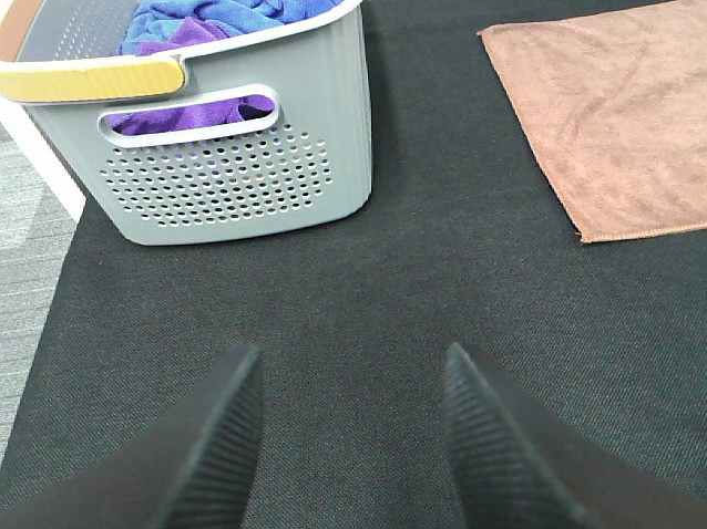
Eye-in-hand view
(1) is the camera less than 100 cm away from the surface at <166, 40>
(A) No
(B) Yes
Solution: B
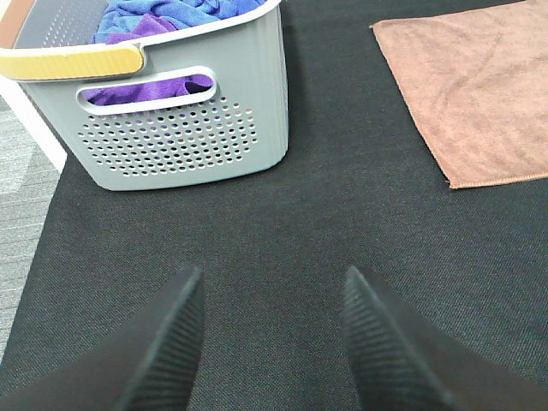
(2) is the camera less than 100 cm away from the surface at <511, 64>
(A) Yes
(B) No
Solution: A
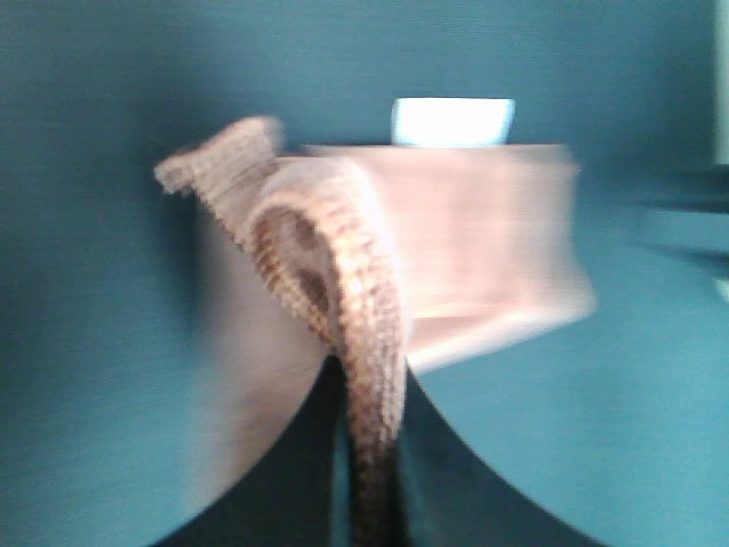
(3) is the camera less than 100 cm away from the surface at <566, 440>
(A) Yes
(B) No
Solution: A
